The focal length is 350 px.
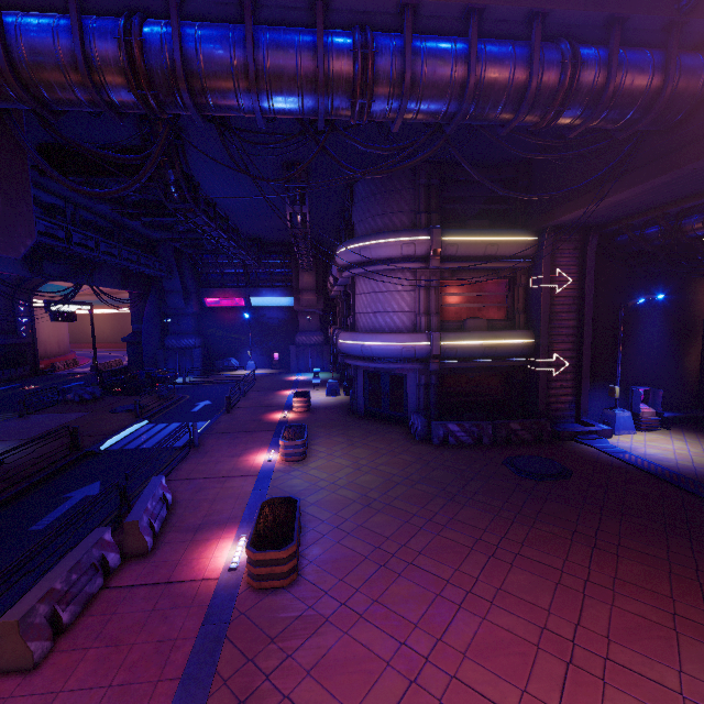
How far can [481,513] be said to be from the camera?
9742 mm

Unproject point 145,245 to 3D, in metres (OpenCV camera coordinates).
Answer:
(-18.63, -9.59, 31.80)

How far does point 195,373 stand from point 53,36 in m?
30.2

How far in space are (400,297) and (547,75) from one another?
9.73m

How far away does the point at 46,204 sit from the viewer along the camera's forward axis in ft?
67.1

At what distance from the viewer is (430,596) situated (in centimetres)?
687

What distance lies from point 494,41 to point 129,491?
16.6m

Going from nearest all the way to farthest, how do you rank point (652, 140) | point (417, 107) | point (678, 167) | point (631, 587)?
point (631, 587)
point (417, 107)
point (678, 167)
point (652, 140)

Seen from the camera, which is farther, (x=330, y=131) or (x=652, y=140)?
(x=652, y=140)

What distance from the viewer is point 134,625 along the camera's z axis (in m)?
6.36

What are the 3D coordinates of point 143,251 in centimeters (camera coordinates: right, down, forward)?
(-1919, -927, 3241)

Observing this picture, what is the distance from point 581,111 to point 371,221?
968 cm

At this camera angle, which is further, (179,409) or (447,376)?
(179,409)

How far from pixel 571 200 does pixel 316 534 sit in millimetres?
14656

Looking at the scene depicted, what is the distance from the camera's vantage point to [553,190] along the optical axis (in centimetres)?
1466

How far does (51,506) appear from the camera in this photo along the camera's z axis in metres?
10.9

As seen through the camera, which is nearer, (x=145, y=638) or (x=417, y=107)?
(x=145, y=638)

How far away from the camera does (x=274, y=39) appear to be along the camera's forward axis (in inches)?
305

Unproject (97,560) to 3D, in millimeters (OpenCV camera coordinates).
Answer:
(-5338, 4370, 7379)

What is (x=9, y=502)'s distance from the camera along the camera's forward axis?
11250 mm

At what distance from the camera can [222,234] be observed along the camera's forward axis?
18953 mm

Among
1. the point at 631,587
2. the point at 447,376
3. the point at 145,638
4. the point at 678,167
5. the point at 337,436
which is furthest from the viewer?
the point at 447,376

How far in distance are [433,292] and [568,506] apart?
33.2ft
